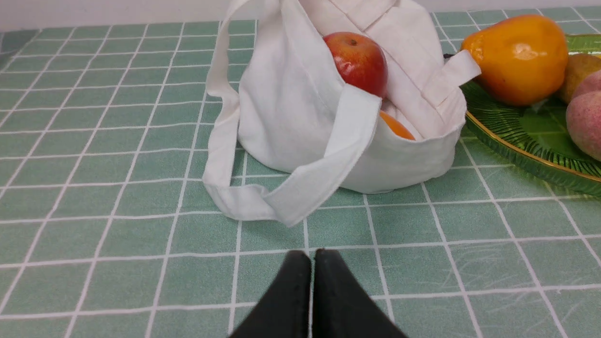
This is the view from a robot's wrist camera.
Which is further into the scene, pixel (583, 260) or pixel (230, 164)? Looks like pixel (230, 164).
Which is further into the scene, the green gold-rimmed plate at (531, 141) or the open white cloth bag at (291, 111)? Looks like the green gold-rimmed plate.
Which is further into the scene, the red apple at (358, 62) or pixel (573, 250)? Looks like the red apple at (358, 62).
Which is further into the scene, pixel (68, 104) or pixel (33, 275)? Looks like pixel (68, 104).
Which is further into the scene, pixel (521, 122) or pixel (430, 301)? Looks like pixel (521, 122).
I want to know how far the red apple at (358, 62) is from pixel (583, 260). ~21.0 cm
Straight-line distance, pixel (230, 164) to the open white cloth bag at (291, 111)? Just about 8.0 cm.
